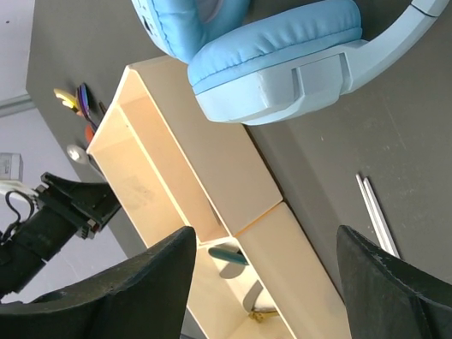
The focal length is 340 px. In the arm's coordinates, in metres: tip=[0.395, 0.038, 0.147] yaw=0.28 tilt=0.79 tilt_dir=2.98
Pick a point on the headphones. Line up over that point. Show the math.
Headphones: pixel (282, 67)
Spot straight below the gripper: (393, 141)
Gap right in the picture ≈ -0.029 m
Gap up in the picture ≈ 0.059 m
Picture right, in the arm's axes = (cos(yaw), sin(yaw)) = (cos(0.28), sin(0.28)) = (0.961, 0.276)
Picture up, in the arm's axes = (-sin(yaw), cos(yaw)) = (-0.276, 0.961)
Move = gap right × picture right + gap up × picture up = -0.029 × (0.961, 0.276) + 0.059 × (-0.276, 0.961) = (-0.044, 0.049) m
New position = tip + move = (0.395, 0.038) + (-0.044, 0.049) = (0.351, 0.087) m
Length of the move = √((-0.044)² + 0.049²) = 0.066 m
Lined up before the move (within 0.02 m)? 0.066 ≥ 0.02, so no
